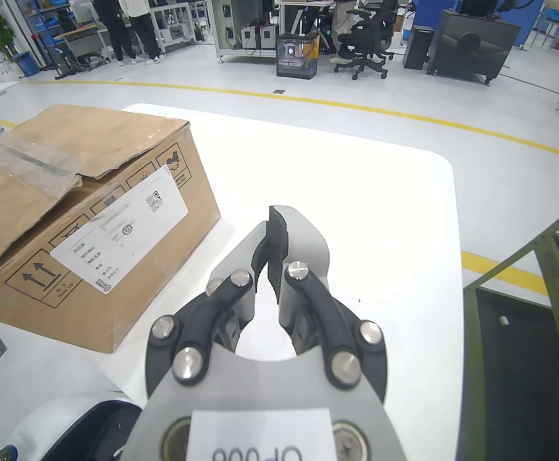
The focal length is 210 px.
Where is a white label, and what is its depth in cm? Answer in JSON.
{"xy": [103, 250], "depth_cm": 18.0}
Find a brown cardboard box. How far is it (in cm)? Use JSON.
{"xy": [113, 189], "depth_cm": 17.4}
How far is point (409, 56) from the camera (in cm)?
258.1
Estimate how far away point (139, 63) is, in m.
3.646
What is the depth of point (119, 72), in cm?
338.5
